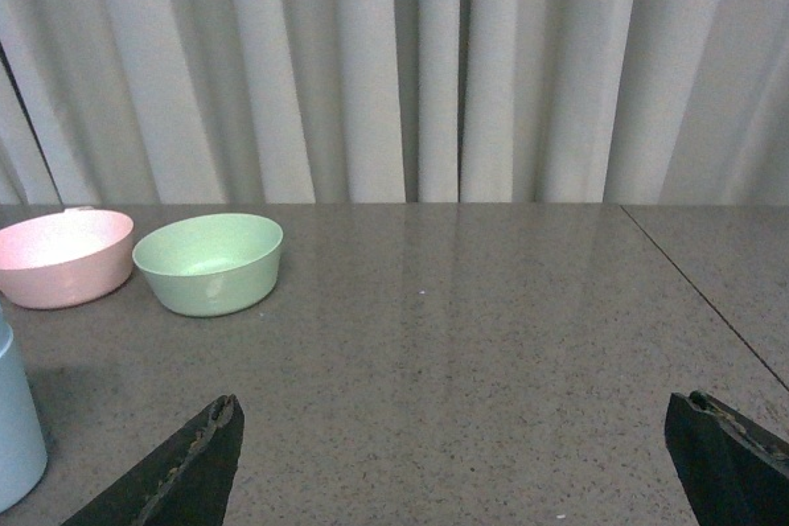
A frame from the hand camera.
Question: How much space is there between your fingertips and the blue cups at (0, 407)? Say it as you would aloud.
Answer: Ten inches.

